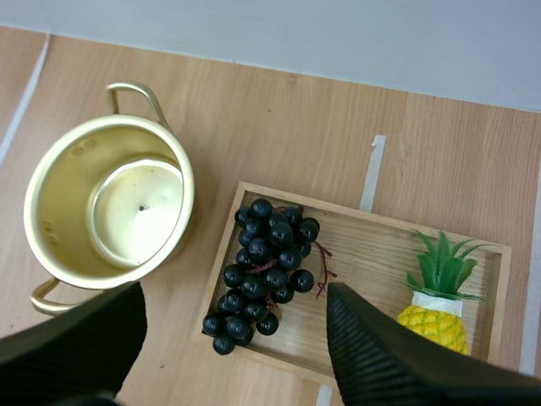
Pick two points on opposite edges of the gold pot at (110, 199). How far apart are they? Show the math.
Actual span ≈ 16.5 cm
Edge pixels: (25, 231), (184, 151)
Span in pixels = √((184 - 25)² + (231 - 151)²) = 178 px
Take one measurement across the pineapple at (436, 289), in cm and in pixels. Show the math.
Actual span ≈ 6.0 cm
Edge pixels: (407, 283), (482, 299)
Span in pixels = √((482 - 407)² + (299 - 283)²) = 77 px
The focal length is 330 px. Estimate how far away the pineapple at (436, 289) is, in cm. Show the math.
Depth = focal length × actual span / span in pixels = 330 × 6.0 / 77 = 25.7 cm
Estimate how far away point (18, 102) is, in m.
0.426
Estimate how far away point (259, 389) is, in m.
0.314
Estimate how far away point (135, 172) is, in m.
0.379
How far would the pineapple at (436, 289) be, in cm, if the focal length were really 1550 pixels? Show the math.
Depth = focal length × actual span / span in pixels = 1550 × 6.0 / 77 = 120.8 cm
